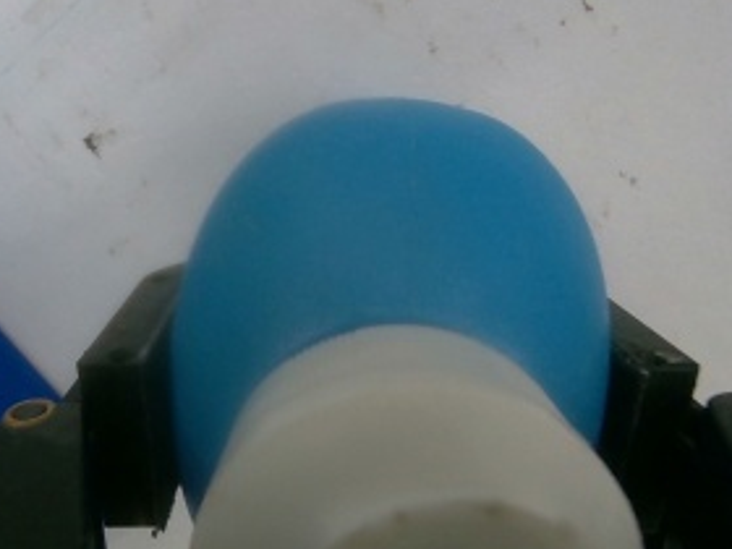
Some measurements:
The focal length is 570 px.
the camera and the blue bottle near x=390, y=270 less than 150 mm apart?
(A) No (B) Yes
(B) Yes
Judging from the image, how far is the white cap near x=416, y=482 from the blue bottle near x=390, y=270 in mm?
30 mm
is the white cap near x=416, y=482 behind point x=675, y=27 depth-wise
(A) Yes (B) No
(B) No
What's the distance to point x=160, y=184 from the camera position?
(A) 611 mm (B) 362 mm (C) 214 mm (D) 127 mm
(C) 214 mm
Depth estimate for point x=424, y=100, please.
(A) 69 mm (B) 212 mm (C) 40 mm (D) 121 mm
(B) 212 mm
